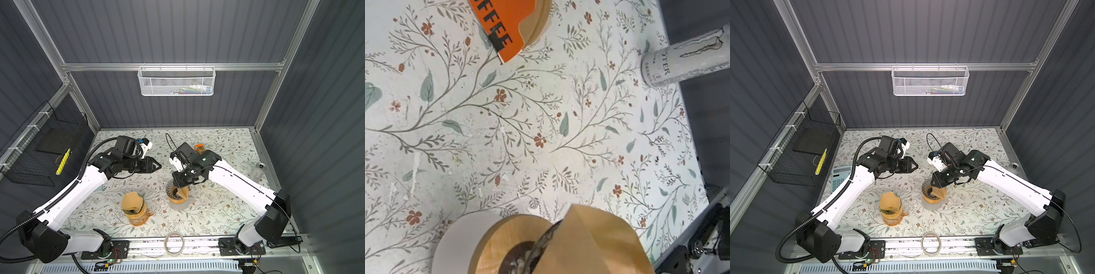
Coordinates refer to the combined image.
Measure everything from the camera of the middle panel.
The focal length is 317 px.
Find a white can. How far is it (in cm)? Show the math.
Location: (698, 55)
Opposite edges: (691, 38), (705, 74)
Size in pixels = √((705 − 691)² + (74 − 38)²) = 39 px
Physical size ≈ 5.4 cm
Distance = focal length × physical size / size in pixels = 317 × 5.4 / 39 = 43.9 cm
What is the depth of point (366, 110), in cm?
29.3
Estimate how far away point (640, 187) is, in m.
0.516
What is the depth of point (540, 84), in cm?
41.6
